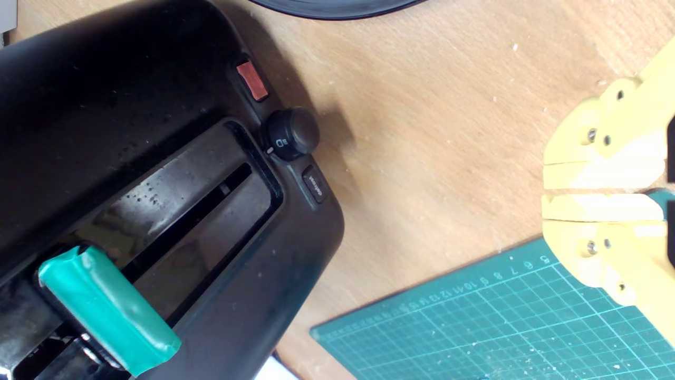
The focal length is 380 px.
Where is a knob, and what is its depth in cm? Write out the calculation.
Pixel: (291, 123)
Edge pixels: (269, 140), (317, 125)
Span in the image = √((317 − 269)² + (140 − 125)²) = 50 px
Real span ≈ 3.7 cm
Distance from the camera = focal length × real span / span in the image = 380 × 3.7 / 50 = 28.1 cm
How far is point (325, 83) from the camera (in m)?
0.318
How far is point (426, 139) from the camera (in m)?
0.303
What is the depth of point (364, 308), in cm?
47.1
